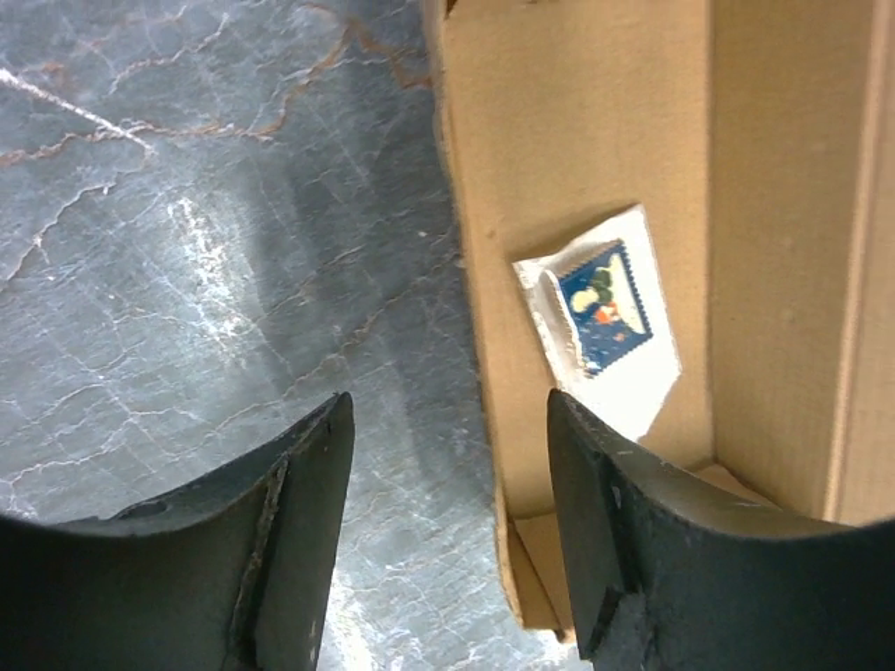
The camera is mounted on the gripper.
Would you say the cardboard box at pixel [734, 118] is left or right of the gripper?
right
Give me the side offset to the blue stamp, measured from the fingertips. In metres, please. A rough figure will do.
right 0.05m
depth of the blue stamp
In metres, please. A rough figure will do.
0.18m
